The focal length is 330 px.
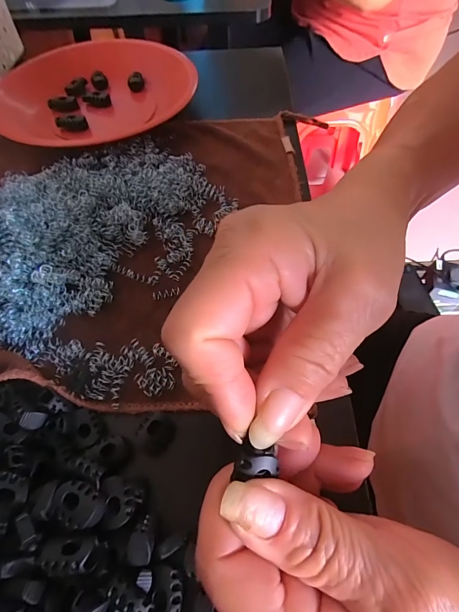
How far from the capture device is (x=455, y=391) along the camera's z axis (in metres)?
0.255

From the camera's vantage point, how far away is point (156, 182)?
10.39 inches

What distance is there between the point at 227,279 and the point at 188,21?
0.558m

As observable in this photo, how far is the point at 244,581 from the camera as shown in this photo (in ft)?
0.322

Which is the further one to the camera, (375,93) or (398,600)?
(375,93)

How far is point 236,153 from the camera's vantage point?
30.4 centimetres

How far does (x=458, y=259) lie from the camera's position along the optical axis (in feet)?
2.516

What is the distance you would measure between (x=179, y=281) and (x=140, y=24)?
1.579ft

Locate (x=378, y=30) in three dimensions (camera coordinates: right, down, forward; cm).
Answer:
(30.6, -56.8, 69.2)

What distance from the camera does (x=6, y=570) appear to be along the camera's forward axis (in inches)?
5.25

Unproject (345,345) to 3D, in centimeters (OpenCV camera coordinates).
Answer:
(3.9, 1.3, 11.1)

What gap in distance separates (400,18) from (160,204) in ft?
2.516

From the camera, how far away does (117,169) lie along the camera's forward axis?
27.6 centimetres

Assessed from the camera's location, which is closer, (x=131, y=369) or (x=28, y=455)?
(x=28, y=455)

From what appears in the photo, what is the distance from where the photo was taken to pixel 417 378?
299 mm

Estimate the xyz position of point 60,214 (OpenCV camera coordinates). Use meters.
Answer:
(-0.122, -0.066, 0.243)

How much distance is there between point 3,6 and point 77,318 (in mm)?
395

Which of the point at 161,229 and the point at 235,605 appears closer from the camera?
the point at 235,605

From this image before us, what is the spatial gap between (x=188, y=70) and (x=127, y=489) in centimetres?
37.2

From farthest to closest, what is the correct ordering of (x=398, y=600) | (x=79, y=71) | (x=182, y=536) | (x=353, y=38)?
(x=353, y=38) > (x=79, y=71) > (x=182, y=536) > (x=398, y=600)

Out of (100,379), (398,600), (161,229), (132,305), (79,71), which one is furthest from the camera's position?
(79,71)

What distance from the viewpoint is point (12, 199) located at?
9.76 inches

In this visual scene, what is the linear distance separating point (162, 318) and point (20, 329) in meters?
0.089
